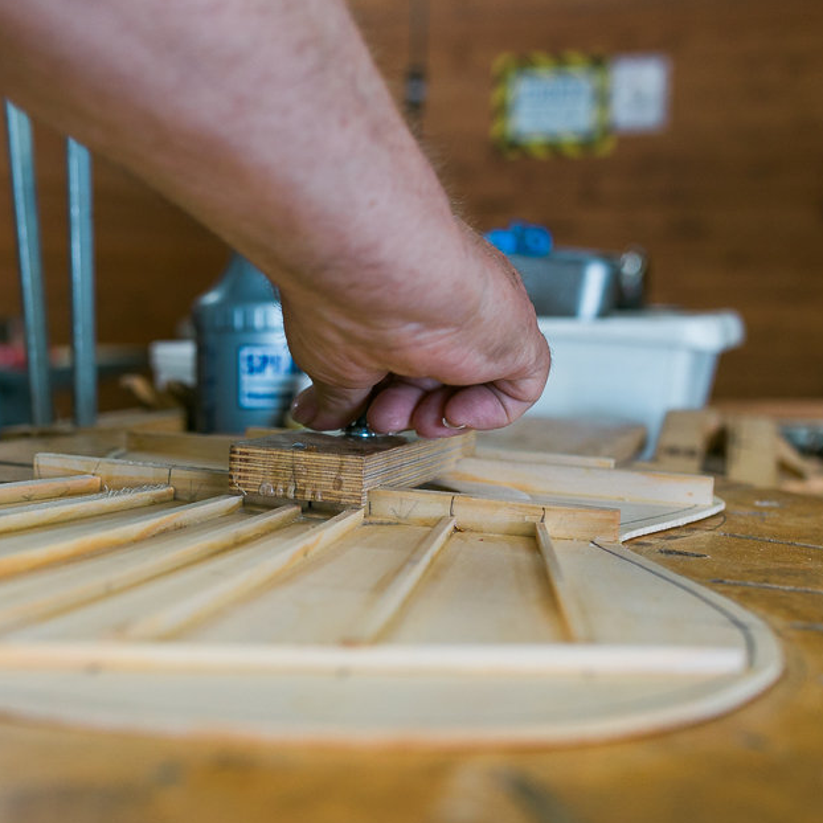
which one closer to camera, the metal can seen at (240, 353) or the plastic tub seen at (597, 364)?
metal can
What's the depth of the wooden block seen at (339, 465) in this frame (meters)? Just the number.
0.547
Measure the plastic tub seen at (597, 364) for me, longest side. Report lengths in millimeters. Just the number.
378
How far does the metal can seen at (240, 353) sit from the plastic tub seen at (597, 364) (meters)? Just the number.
0.267
